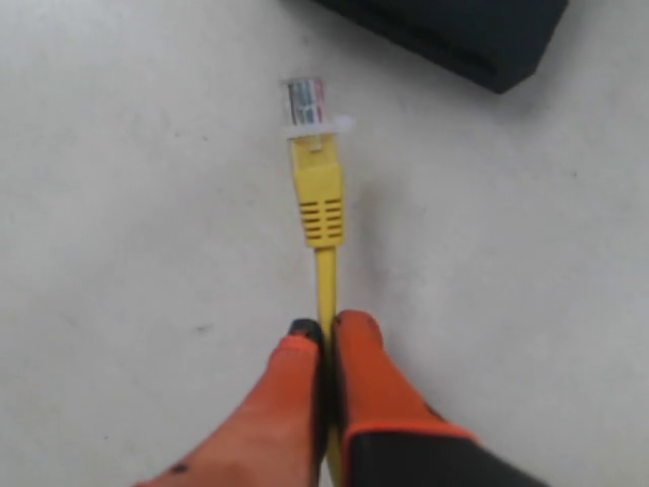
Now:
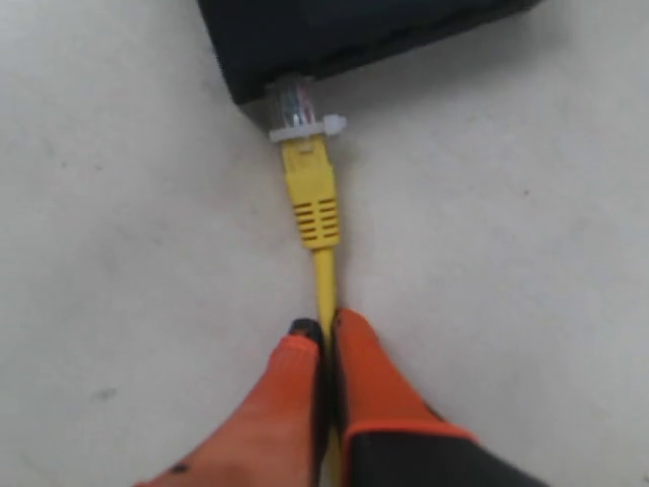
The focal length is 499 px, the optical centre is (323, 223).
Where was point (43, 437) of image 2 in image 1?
[150, 362]
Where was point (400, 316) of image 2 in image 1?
[454, 280]
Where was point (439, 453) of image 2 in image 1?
on the gripper
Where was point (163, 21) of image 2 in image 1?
[262, 17]
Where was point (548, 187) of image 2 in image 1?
[595, 171]
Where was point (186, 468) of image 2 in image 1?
on the gripper
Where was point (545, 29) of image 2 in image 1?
[598, 29]
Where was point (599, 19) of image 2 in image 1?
out of view
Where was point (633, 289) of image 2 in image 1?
out of view
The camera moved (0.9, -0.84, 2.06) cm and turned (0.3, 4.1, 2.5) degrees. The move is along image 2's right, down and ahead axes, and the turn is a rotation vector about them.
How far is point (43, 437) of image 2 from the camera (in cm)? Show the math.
Match in image 1: (150, 362)
Lens distortion: small
Corrected for the turn = (150, 362) rotated by (-0.3, -4.1, -2.5) degrees = (115, 377)
Parallax in x = 115 - 43 = 72 px
Pixels from centre = 115 - 323 = -208 px
Depth = (focal length · move right - pixels from centre · move ahead) / parallax = (499 · 0.9 - (-208) · 2.06) / 72 = (449.1 - (-428.48)) / 72 = 877.58 / 72 = 12.2 cm
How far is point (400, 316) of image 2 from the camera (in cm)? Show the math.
Match in image 1: (454, 280)
Lens distortion: small
Corrected for the turn = (454, 280) rotated by (-0.3, -4.1, -2.5) degrees = (419, 277)
Parallax in y = 277 - 316 = -39 px
Pixels from centre = 277 - 223 = 54 px
Depth = (focal length · move down - pixels from centre · move ahead) / parallax = (499 · (-0.84) - 54 · 2.06) / (-39) = (-419.16 - 111.24) / (-39) = -530.4 / (-39) = 13.6 cm
